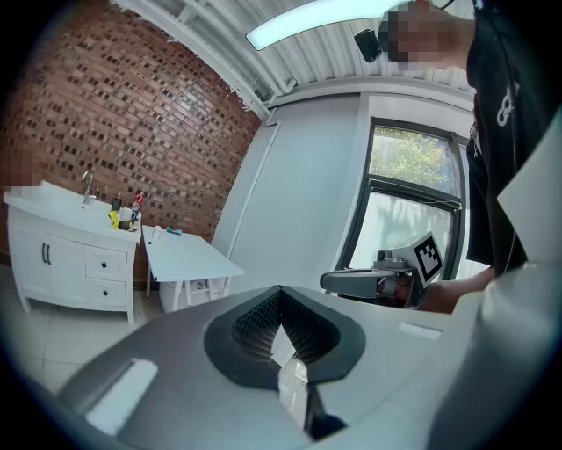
A string stretched from the surface at (213, 210) to the surface at (173, 185) would measure 54 cm.
In the real scene, the surface at (175, 206) and the surface at (380, 156) are separated by 215 cm, point to point.
The surface at (173, 185) appears at a camera distance of 106 cm.
In camera coordinates, the surface at (380, 156) has a depth of 109 cm.
